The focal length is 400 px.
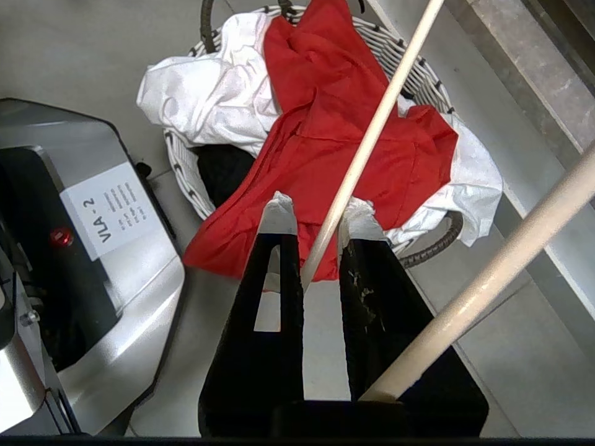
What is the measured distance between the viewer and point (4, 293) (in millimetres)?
291

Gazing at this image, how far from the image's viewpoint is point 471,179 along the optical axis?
489 mm

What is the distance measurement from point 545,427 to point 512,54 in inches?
27.90

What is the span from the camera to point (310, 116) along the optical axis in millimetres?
424

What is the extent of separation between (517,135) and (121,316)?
2.360 feet

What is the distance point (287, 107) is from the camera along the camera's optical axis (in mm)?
475

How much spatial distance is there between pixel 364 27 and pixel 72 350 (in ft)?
1.839

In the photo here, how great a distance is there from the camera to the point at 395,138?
1.394 feet

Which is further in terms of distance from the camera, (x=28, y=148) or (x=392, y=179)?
(x=28, y=148)

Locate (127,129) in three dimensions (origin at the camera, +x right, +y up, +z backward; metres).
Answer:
(-0.336, 0.184, -0.789)

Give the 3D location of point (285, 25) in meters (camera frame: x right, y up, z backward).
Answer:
(-0.016, 0.253, -0.519)

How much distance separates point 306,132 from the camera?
425 millimetres

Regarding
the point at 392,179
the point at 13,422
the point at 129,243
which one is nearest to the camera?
the point at 13,422

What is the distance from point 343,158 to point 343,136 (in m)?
0.031

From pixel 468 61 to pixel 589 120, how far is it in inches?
8.66

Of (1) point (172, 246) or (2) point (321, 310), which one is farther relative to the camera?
(2) point (321, 310)

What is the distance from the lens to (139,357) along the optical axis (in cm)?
49.0

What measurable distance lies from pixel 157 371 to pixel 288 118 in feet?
1.150

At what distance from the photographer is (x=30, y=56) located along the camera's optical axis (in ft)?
2.612

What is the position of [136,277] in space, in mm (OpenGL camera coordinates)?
(-205, -69, -508)

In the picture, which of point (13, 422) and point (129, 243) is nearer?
point (13, 422)

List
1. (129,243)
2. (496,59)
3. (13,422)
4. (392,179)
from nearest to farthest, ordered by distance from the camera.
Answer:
(13,422)
(392,179)
(129,243)
(496,59)

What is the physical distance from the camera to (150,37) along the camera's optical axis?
84.2 centimetres
